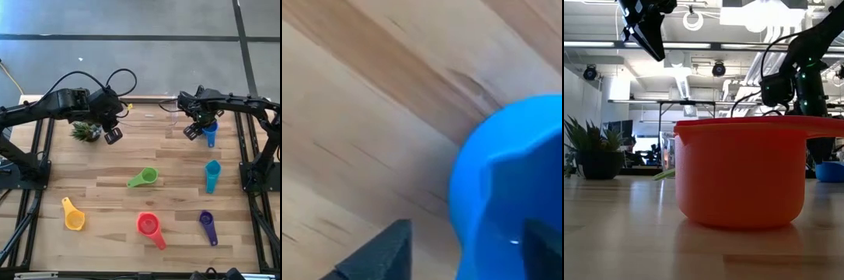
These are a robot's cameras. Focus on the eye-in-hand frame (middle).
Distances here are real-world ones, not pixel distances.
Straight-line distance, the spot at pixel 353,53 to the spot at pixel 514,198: 8 centimetres.
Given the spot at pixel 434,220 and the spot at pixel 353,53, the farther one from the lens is the spot at pixel 434,220.
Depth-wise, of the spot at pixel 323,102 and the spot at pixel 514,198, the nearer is the spot at pixel 323,102.
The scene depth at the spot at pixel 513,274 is 14 centimetres.
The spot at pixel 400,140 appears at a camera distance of 14 centimetres.
